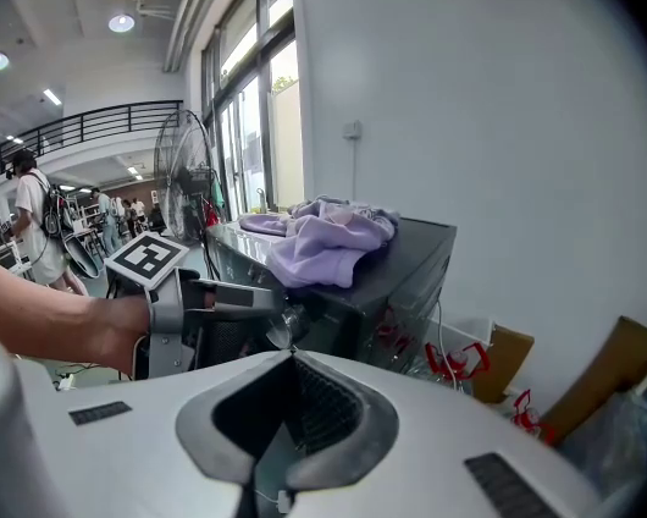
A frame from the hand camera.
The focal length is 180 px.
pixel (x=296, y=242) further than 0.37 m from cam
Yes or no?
no

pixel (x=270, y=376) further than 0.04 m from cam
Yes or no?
yes

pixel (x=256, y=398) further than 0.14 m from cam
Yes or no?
no

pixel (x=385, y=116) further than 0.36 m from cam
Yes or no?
yes

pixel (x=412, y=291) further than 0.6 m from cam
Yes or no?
no

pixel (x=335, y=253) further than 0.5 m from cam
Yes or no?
no

